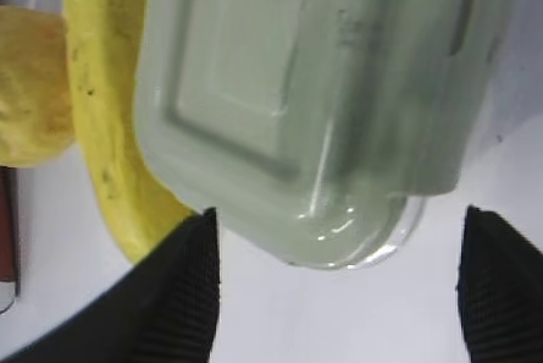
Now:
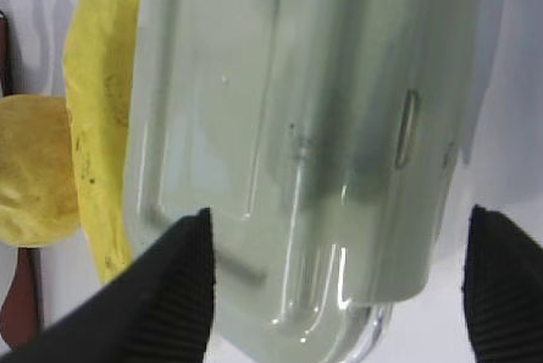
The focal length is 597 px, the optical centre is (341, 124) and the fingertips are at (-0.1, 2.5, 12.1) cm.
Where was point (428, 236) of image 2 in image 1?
[468, 131]
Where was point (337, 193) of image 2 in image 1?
[384, 81]
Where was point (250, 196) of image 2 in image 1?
[285, 90]
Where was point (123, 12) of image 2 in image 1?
out of view
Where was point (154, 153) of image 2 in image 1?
[176, 49]
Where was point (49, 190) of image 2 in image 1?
[39, 103]
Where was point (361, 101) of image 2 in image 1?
out of view
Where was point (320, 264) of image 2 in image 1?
[361, 155]
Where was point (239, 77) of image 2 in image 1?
out of view
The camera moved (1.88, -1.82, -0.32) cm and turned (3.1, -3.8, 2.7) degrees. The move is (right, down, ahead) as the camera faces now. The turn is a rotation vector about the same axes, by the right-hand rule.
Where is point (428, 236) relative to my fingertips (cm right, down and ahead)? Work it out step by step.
Match in image 1: (468, 131)
Lens distortion: small
Corrected for the turn = (468, 131) rotated by (-3.1, 3.8, -2.7) degrees = (511, 157)
Shift in x = 511 - 428 = 83 px
Pixels from centre = 511 - 341 = 170 px
Depth = (focal length * move right - pixels from centre * move ahead) / shift = (597 * 1.88 - 170 * (-0.32)) / 83 = (1122.36 - (-54.4)) / 83 = 1176.76 / 83 = 14.2 cm
Right of the camera = (x - centre x) * depth / focal length = (428 - 341) * 14.2 / 597 = 2.1 cm
Down from the camera = (y - centre y) * depth / focal length = (236 - 124) * 14.2 / 597 = 2.7 cm
Offset = (right, down, depth) - fingertips = (2.1, 2.7, 14.2) - (-0.1, 2.5, 12.1) = (2.2, 0.2, 2.1) cm
Between the fingers? no
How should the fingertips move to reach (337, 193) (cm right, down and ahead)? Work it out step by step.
Match in image 1: (384, 81)
Lens distortion: small
Corrected for the turn = (384, 81) rotated by (-3.1, 3.8, -2.7) degrees = (423, 110)
Shift in x = 423 - 337 = 86 px
Pixels from centre = 423 - 341 = 82 px
Depth = (focal length * move right - pixels from centre * move ahead) / shift = (597 * 1.88 - 82 * (-0.32)) / 86 = (1122.36 - (-26.24)) / 86 = 1148.6 / 86 = 13.4 cm
Right of the camera = (x - centre x) * depth / focal length = (337 - 341) * 13.4 / 597 = -0.1 cm
Down from the camera = (y - centre y) * depth / focal length = (193 - 124) * 13.4 / 597 = 1.5 cm
Offset = (right, down, depth) - fingertips = (-0.1, 1.5, 13.4) - (-0.1, 2.5, 12.1) = (0.0, -1.0, 1.3) cm
Between the fingers? no
